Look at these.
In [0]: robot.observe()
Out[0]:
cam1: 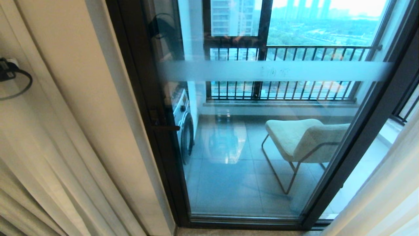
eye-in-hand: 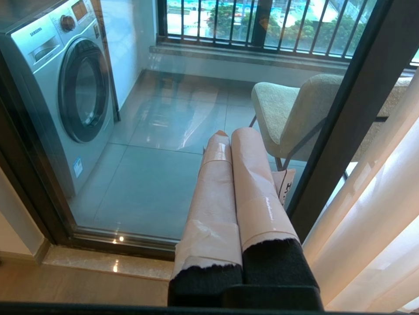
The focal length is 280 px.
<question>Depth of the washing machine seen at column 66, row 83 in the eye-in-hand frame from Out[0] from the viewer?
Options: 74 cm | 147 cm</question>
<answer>74 cm</answer>
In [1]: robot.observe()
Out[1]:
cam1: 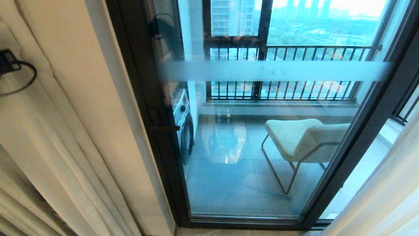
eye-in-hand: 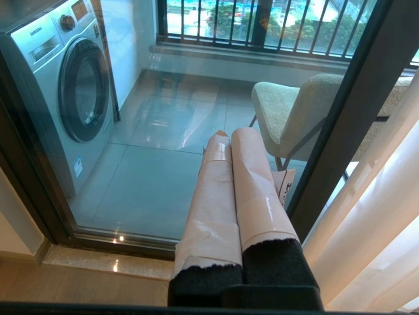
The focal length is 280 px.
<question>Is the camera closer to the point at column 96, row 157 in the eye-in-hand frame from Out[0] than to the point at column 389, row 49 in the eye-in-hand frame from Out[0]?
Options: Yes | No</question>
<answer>No</answer>
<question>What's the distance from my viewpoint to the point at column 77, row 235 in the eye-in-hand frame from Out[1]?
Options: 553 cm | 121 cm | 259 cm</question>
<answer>121 cm</answer>
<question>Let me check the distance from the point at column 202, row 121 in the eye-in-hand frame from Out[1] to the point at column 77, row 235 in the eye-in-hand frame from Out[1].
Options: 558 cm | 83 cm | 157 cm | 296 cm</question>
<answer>83 cm</answer>
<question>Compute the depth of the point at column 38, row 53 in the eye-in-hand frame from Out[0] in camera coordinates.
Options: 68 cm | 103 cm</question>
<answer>68 cm</answer>
